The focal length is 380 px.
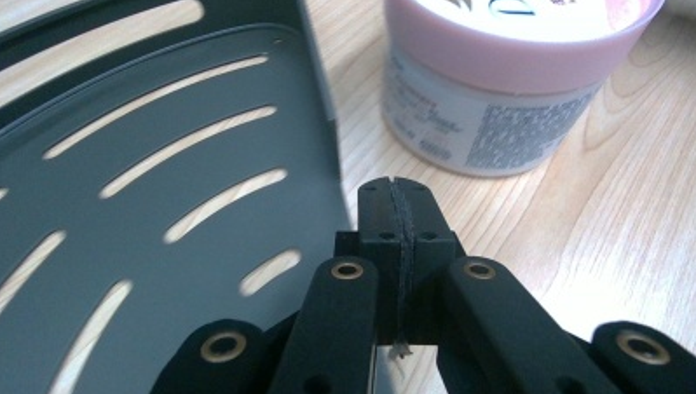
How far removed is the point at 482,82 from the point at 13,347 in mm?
187

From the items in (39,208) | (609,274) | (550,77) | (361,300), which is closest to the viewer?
(361,300)

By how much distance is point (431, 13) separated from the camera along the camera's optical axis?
11.9cm

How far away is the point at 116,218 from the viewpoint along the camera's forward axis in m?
0.162

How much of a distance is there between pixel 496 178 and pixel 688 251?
0.260 ft

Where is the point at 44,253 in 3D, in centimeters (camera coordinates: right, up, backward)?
(-12.2, -2.3, -15.4)

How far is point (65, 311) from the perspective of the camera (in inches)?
5.56

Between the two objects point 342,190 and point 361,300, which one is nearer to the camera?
point 361,300

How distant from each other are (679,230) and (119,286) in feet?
0.742

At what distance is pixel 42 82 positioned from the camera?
0.192 m

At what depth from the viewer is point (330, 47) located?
220 mm

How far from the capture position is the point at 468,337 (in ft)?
0.205

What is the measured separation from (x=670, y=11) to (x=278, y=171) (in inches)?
10.32

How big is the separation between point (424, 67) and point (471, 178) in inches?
2.32

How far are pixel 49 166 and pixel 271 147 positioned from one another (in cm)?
10.2

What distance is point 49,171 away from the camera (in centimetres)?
17.5

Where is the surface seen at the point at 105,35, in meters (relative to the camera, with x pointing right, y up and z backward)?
(-0.146, 0.097, -0.230)

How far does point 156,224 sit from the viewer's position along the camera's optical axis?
160 mm

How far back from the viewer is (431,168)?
17.3cm

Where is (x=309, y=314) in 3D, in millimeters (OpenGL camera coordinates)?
(-6, -19, -61)

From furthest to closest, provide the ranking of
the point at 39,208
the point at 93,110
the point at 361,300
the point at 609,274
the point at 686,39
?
the point at 686,39, the point at 93,110, the point at 39,208, the point at 609,274, the point at 361,300

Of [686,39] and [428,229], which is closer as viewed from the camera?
[428,229]
